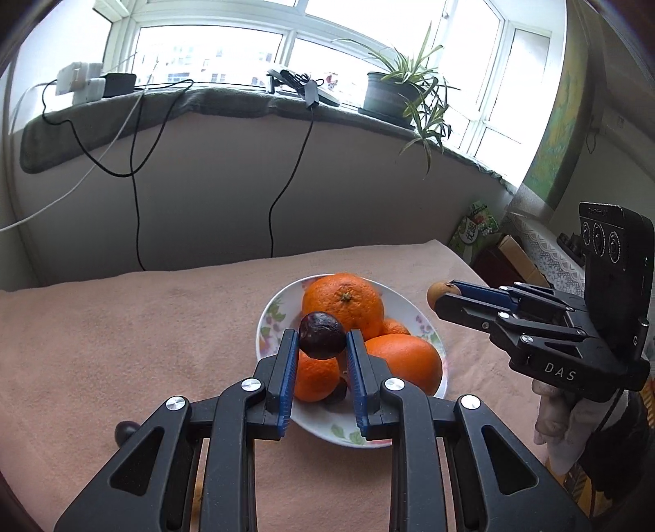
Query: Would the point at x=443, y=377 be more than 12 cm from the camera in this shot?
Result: yes
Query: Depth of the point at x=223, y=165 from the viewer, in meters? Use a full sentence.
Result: The camera sees the point at x=223, y=165 at a depth of 0.331 m.
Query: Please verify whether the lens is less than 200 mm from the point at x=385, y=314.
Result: no
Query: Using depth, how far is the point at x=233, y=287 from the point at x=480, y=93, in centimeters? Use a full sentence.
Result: The direct distance between the point at x=233, y=287 and the point at x=480, y=93 works out to 226.4 cm.
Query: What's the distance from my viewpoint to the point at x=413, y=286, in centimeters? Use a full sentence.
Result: In camera coordinates, the point at x=413, y=286 has a depth of 34.9 cm.
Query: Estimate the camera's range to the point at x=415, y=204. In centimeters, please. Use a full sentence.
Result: Measured from the camera, the point at x=415, y=204 is 61.3 cm away.
